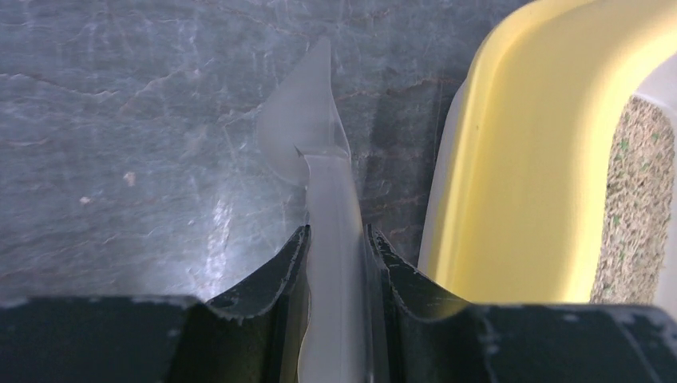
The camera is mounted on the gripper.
So how far is the spot at <476, 177> from the spot at <227, 228> in mm?
=> About 171 millimeters.
I'd like to know the distance between the spot at <131, 33> and the spot at <631, 61>. In mm, please.
=> About 279 millimeters.
depth from camera for the spot at <434, 171>
In mm, please.
=> About 263 millimeters.
What's nearer the camera in this picture, the spot at <131, 33> or the spot at <476, 177>?
=> The spot at <476, 177>.
depth check: the spot at <475, 245> beyond the spot at <631, 61>? Yes or no?
=> Yes.
What depth would a depth sensor at the camera report for the spot at <227, 228> in mm?
=> About 249 millimeters.
